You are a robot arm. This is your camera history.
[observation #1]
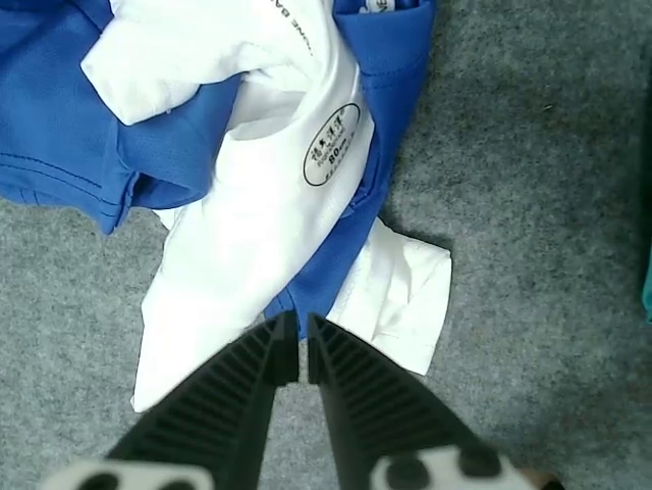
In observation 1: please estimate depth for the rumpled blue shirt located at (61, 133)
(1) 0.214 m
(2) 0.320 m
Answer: 1
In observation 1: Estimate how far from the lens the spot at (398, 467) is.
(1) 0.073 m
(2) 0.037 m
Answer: 1
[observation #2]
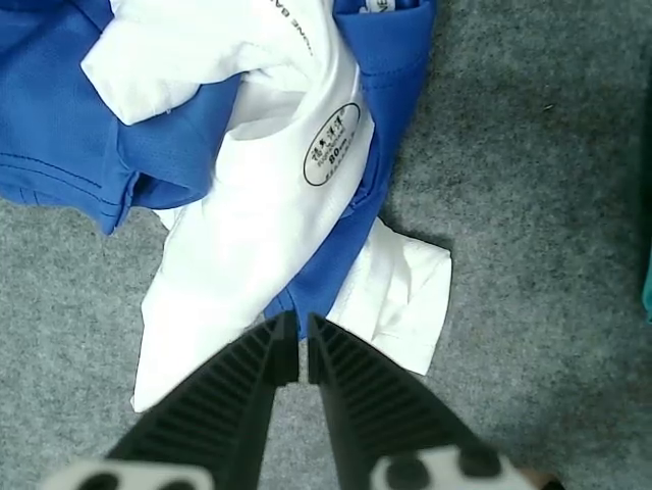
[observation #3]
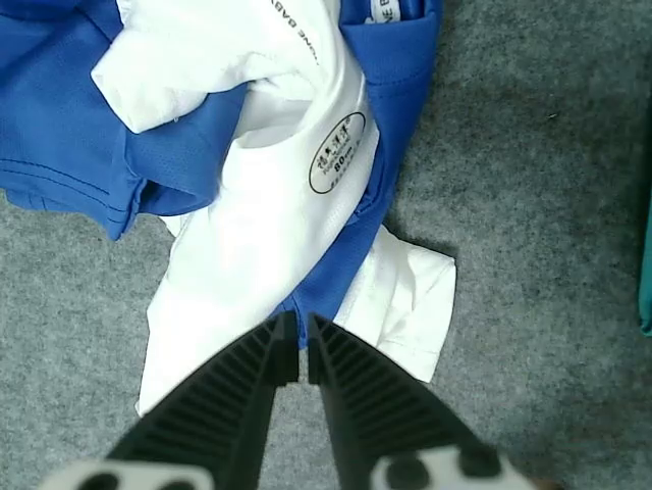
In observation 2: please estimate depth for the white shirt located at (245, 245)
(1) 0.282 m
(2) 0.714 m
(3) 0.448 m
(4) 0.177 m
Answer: 4
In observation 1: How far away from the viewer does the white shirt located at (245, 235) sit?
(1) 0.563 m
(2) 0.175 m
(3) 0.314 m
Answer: 2
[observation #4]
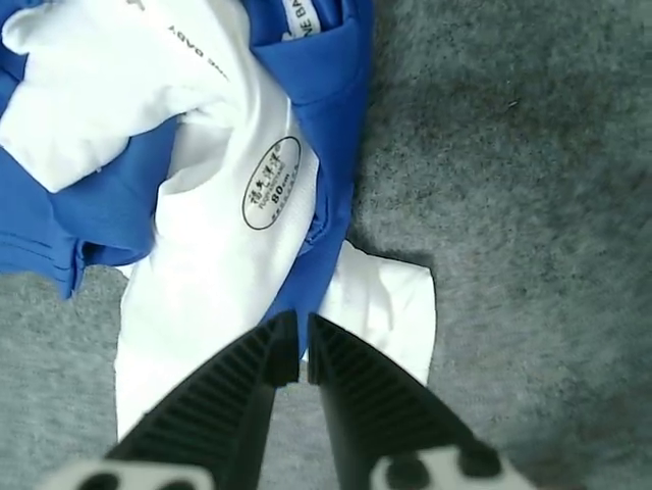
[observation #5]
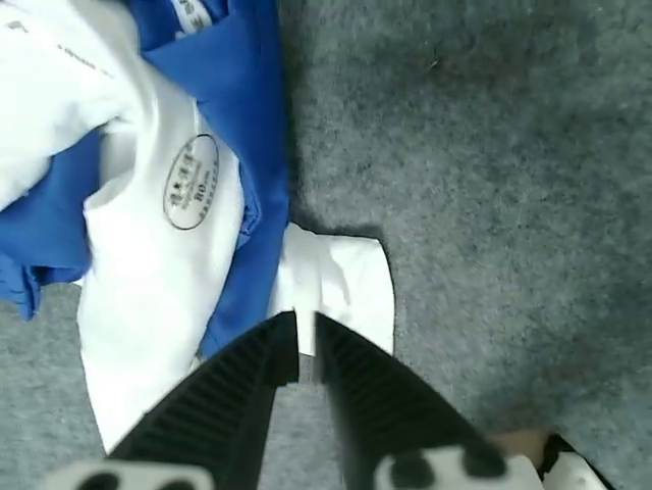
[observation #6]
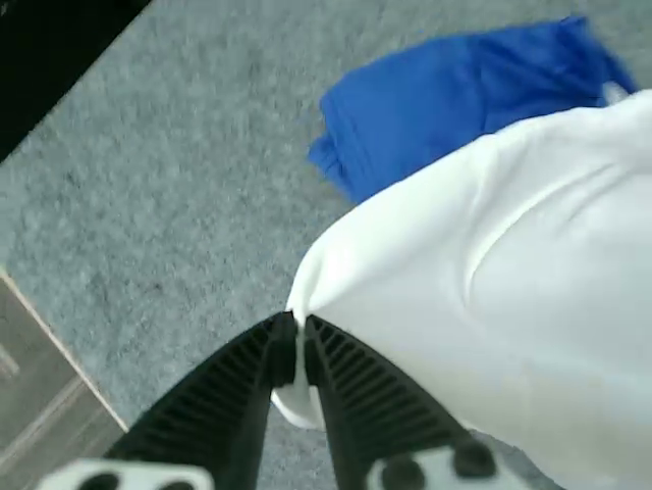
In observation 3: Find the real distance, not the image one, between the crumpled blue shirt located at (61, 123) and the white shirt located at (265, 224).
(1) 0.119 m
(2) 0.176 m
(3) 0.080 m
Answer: 1
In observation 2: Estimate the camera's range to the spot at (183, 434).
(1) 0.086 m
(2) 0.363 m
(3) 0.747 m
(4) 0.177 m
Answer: 1
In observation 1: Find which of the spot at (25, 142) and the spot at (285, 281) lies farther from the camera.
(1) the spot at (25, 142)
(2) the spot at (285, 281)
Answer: 1
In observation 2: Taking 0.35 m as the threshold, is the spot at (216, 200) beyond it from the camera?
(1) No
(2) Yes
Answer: 1
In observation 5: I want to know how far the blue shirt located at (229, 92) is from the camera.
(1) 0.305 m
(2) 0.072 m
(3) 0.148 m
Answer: 3
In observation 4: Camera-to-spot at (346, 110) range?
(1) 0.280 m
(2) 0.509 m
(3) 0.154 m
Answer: 3
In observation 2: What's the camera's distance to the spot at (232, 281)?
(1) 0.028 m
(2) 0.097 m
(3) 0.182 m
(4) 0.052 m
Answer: 3
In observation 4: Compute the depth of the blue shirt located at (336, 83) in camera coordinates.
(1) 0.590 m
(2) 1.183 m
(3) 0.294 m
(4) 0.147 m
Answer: 4
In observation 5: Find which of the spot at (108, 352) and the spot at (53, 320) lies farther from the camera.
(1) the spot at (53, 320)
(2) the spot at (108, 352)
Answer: 1
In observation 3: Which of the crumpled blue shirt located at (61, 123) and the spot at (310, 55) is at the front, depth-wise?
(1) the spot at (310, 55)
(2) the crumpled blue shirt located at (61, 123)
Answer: 1
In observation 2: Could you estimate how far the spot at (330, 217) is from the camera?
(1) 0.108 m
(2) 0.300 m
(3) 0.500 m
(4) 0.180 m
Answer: 4
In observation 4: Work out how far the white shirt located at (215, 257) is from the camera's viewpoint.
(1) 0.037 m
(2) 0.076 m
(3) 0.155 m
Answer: 3
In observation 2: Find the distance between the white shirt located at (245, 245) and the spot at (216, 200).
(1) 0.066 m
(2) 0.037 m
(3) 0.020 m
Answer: 3
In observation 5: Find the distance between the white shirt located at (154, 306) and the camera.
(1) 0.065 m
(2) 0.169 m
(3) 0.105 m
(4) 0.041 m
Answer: 2
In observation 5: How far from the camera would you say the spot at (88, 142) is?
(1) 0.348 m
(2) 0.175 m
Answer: 2
